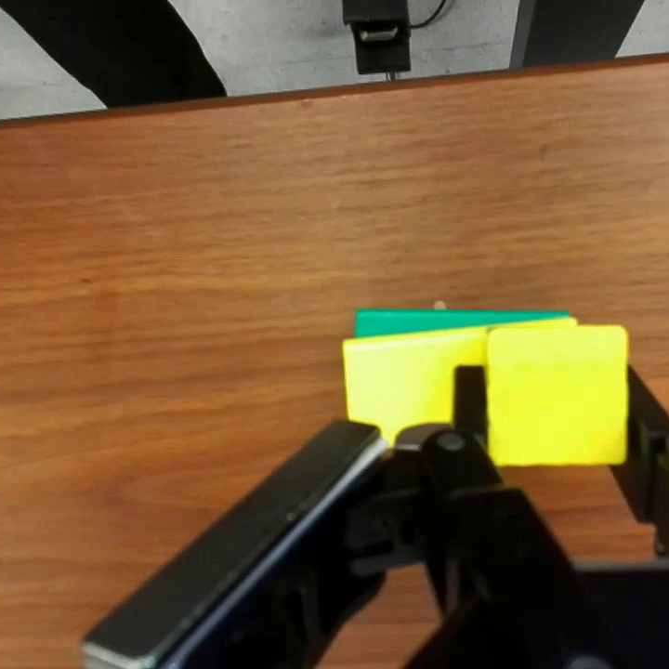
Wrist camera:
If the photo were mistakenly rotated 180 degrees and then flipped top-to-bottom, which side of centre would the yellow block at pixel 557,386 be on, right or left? left
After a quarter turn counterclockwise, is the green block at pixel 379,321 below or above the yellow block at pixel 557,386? below
